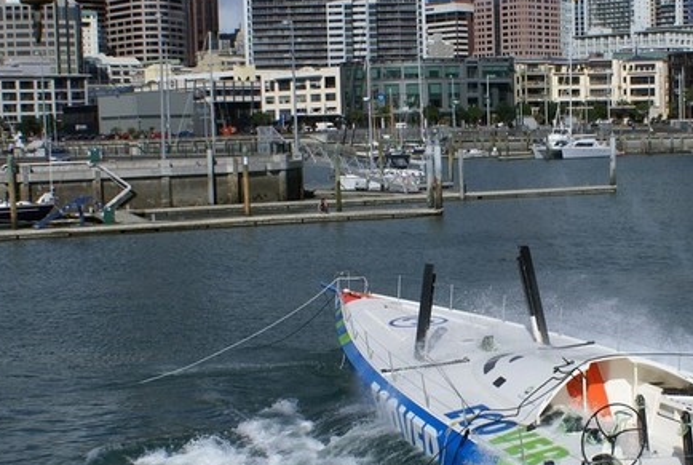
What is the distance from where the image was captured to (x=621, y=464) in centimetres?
1487

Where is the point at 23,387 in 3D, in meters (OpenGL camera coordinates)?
(-6.80, -3.31, -27.54)

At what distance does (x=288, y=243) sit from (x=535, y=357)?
117 feet

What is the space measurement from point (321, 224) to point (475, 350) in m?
41.4

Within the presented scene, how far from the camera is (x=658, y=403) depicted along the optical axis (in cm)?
1726

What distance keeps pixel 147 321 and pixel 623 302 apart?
13422mm

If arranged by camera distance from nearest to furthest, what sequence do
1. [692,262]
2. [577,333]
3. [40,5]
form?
[40,5] < [577,333] < [692,262]

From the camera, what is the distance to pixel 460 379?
2023 cm

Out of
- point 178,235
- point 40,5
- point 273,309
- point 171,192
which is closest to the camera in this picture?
point 40,5

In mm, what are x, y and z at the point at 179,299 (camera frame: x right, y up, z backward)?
(-5074, -2089, -39400)

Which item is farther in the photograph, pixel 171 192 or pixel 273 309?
pixel 171 192

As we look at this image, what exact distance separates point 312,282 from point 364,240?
1318 cm

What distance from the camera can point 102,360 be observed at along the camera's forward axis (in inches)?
1184

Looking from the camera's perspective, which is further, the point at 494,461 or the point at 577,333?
the point at 577,333

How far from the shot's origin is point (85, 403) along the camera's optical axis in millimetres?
25709

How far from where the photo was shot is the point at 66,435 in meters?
23.2

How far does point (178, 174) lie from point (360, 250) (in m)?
24.8

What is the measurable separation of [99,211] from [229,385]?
39.2 metres

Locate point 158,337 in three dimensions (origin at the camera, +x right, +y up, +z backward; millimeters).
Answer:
(-4745, -2718, -32773)

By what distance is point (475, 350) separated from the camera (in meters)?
21.5

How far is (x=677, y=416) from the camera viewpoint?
1701 centimetres

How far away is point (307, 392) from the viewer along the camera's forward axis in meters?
25.8

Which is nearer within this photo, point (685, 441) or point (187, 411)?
point (685, 441)
